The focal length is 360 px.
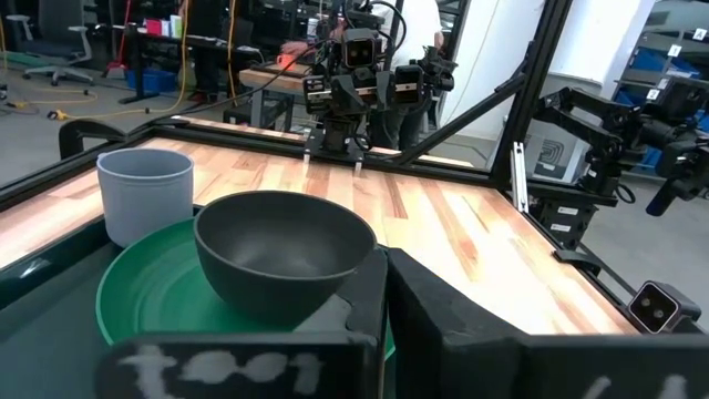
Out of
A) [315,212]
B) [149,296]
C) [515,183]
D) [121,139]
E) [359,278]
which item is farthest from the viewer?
[515,183]

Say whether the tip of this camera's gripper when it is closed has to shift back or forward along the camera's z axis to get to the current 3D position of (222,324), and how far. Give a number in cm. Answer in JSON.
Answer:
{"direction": "forward", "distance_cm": 19.9}

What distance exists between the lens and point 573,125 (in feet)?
2.75

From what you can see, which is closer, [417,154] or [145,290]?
[145,290]

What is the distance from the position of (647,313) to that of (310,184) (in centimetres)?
52.4

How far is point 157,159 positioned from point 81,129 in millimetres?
344

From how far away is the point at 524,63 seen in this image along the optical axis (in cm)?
75.1

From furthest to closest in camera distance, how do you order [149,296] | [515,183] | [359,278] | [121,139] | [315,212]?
[515,183] → [121,139] → [315,212] → [149,296] → [359,278]

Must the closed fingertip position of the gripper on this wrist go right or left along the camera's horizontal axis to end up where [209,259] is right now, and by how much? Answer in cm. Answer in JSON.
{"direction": "left", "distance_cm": 12.0}

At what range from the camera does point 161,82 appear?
4.79 meters

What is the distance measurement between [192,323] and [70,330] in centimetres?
9.2

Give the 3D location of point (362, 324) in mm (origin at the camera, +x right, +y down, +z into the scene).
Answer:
(1, 21, 62)

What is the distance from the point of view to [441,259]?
1.658ft

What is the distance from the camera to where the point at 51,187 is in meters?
0.49

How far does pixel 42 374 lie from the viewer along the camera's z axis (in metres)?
0.25

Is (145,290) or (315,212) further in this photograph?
(315,212)

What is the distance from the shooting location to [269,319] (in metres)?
0.28

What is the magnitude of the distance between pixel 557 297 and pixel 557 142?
2412mm

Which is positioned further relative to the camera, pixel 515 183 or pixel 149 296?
pixel 515 183

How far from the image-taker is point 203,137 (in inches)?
31.01

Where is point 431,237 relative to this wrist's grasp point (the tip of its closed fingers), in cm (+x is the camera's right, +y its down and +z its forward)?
(10.6, 3.4, 45.3)

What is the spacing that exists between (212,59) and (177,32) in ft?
1.56

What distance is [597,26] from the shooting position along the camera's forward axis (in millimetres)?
2915

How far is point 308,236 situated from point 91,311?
20.1cm

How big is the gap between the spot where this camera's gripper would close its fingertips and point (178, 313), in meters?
0.28

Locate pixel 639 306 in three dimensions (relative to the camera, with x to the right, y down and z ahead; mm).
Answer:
(332, 121, 417)

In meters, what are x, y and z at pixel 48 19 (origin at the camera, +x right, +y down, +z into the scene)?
(-3.937, -2.346, 4.533)
